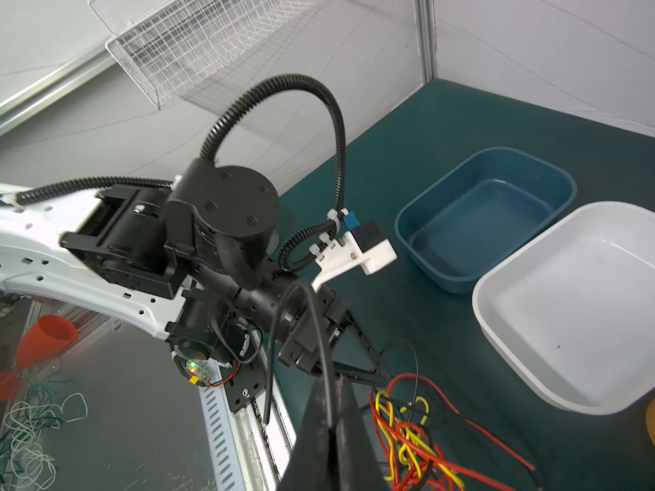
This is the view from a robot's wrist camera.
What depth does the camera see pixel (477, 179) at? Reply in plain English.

Relative to the camera, pixel (477, 179) sits at a depth of 19.8 in.

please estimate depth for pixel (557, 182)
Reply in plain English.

The distance between the camera and pixel (557, 182) comes out to 16.1 in.

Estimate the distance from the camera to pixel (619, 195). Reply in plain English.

Pixel (619, 195) is at a depth of 16.3 in.

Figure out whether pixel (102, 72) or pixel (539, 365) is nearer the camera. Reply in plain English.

Of pixel (539, 365) and pixel (102, 72), the shallower in depth is pixel (539, 365).

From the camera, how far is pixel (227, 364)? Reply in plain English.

The camera is separated from pixel (227, 364) by 19.0 in.

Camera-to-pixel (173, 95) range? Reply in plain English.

The z-distance from the camera to pixel (173, 95) is 20.7 in.

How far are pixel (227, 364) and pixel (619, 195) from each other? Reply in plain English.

The estimated distance from pixel (619, 195) to pixel (227, 364) is 26.6 in.

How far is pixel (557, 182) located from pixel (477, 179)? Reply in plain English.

Measured in 3D, the distance from pixel (557, 182) to pixel (477, 179) is 4.7 in.

